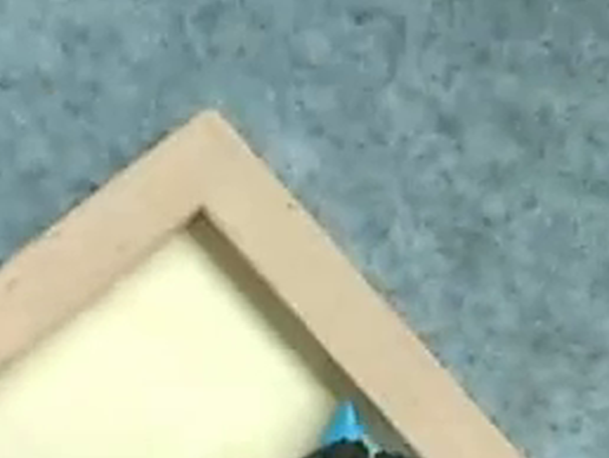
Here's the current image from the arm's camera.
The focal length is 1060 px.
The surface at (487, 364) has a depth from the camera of 15 centimeters.
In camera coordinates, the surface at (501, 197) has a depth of 15 centimeters.
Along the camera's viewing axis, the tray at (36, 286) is 14 centimeters out.
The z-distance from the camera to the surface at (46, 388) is 14 centimeters.
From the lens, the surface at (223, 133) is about 14 centimeters away.
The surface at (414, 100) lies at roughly 15 centimeters from the camera.
